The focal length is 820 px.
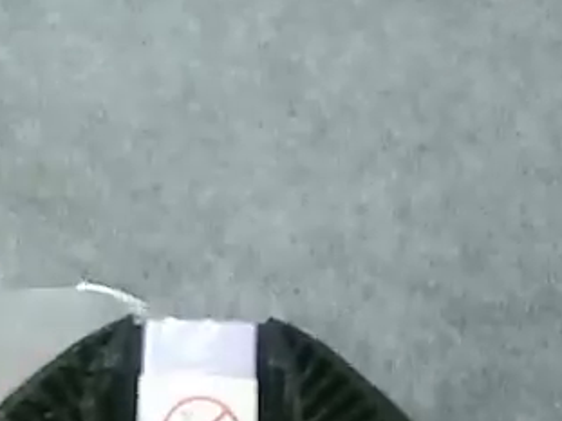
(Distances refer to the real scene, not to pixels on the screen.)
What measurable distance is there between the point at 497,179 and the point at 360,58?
0.270 feet

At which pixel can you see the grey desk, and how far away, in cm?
[440, 33], 37.2 cm

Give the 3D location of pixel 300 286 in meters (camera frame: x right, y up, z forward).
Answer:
(0.008, -0.030, 0.325)

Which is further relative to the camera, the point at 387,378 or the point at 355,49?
the point at 355,49

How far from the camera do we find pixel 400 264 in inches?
12.84

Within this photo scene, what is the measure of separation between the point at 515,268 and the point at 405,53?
0.358 feet

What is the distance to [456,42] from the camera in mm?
369

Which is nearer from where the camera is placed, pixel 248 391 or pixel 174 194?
pixel 248 391

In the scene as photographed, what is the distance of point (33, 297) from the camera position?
0.331 meters

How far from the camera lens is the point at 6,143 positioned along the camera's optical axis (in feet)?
1.196

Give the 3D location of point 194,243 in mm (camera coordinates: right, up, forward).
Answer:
(-36, -13, 337)

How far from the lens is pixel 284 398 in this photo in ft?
0.396

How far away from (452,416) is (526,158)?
0.368ft

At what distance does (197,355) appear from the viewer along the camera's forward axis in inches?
4.97

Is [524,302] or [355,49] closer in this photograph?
[524,302]

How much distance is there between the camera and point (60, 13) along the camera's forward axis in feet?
1.288

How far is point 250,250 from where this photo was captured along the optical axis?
33.4cm

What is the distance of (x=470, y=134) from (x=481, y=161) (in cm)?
1.3
